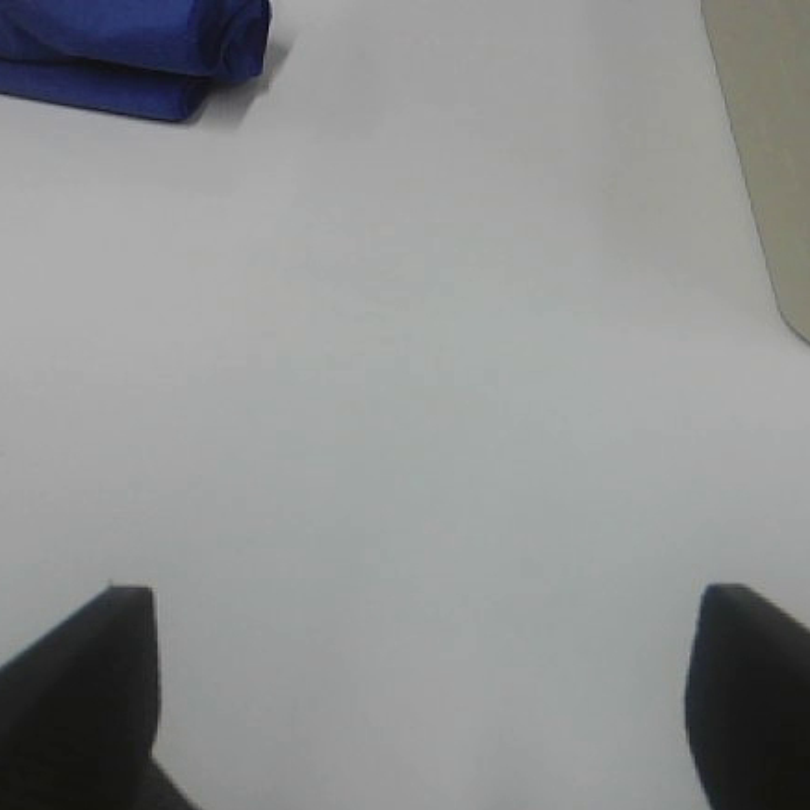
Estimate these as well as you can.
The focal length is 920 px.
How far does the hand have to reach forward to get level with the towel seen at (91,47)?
37.2 centimetres
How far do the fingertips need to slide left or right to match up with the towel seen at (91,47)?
14.8 centimetres to the left
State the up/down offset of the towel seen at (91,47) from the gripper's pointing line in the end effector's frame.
7.6 centimetres up
